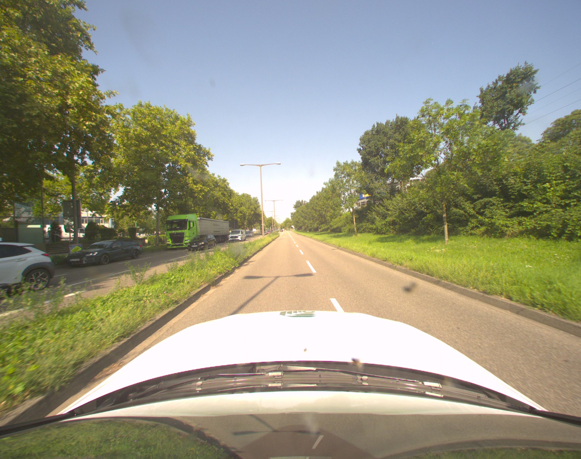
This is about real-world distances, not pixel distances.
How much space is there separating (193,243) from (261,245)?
6782 mm

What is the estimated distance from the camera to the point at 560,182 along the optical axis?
32.6 ft

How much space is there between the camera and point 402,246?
1344 cm

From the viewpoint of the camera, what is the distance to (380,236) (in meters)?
20.9

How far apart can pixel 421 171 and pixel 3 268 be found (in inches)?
694

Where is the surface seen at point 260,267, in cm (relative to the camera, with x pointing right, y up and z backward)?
(-144, -165, -927)

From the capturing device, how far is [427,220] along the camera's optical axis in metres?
16.2

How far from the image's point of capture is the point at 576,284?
3.84m

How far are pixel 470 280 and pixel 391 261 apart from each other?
12.4ft

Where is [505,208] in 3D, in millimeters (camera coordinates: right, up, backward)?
(12237, 1127, -12639)

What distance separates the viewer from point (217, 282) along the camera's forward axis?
636cm

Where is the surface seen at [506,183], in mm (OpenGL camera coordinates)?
(11395, 2366, -11694)

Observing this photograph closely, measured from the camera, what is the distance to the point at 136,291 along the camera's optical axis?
4696 millimetres

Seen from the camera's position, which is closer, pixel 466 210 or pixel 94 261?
pixel 94 261

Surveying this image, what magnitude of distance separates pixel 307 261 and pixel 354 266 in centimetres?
256

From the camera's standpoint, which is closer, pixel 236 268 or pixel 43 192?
pixel 236 268

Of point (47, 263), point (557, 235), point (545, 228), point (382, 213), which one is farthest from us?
point (382, 213)

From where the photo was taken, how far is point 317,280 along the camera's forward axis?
667cm

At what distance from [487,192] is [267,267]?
13.8 m

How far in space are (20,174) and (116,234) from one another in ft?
72.1

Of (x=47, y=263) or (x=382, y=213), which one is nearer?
(x=47, y=263)

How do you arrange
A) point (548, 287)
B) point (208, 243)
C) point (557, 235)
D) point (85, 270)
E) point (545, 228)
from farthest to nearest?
point (208, 243), point (85, 270), point (545, 228), point (557, 235), point (548, 287)

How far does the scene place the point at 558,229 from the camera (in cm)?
850
